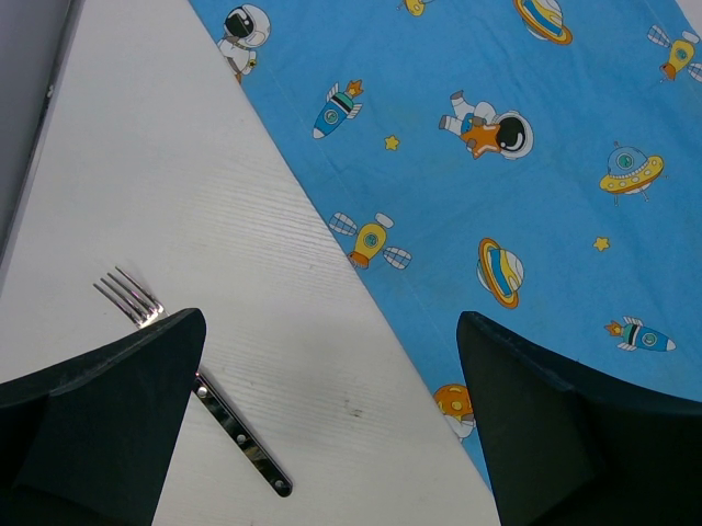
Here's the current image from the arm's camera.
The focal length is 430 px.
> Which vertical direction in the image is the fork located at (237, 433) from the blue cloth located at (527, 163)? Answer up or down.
down
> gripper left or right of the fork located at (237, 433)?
right
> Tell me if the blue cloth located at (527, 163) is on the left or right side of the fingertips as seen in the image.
right
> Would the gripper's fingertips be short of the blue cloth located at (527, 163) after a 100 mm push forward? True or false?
true
